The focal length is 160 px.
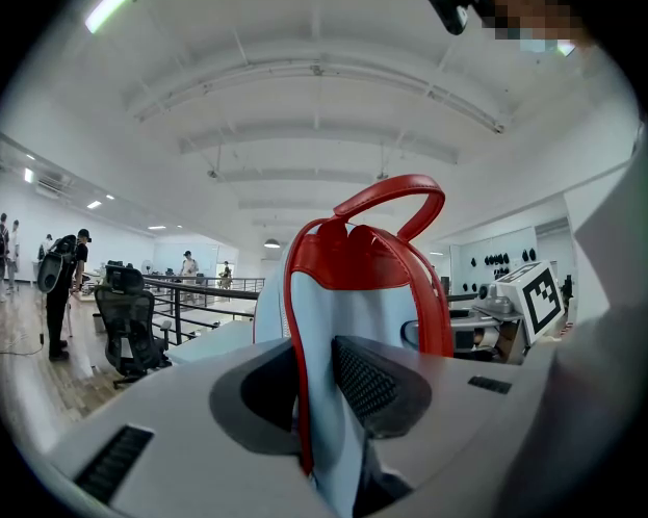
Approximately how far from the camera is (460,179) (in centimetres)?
313.3

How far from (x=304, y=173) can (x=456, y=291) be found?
243.96 inches

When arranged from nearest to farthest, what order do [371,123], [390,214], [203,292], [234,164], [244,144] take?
[203,292] → [371,123] → [244,144] → [234,164] → [390,214]

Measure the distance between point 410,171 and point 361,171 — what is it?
1.257 metres

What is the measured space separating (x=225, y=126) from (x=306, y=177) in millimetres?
2319

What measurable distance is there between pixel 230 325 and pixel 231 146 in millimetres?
3402

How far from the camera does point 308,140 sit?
2801 mm

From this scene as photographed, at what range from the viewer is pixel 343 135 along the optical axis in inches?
97.88

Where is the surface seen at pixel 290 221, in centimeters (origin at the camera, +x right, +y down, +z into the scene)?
(-146.0, -167.0, 670.0)

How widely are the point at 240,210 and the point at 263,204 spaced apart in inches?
44.25

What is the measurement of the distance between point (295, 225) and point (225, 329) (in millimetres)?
6075

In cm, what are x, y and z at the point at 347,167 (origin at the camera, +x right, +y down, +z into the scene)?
(61.6, -234.7, 369.1)

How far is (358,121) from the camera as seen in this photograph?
2254mm

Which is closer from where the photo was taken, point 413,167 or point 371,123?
point 371,123

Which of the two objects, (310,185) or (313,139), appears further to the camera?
(310,185)

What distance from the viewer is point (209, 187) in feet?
12.315

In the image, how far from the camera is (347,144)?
112.13 inches

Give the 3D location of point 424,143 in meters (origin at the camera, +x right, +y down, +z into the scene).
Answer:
(2.082, -2.401, 2.480)

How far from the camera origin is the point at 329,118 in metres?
2.219

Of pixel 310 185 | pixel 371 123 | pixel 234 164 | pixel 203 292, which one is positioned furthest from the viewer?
pixel 310 185

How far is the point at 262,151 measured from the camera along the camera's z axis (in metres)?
3.053

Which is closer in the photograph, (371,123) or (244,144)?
(371,123)

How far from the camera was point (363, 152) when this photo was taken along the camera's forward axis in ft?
10.088
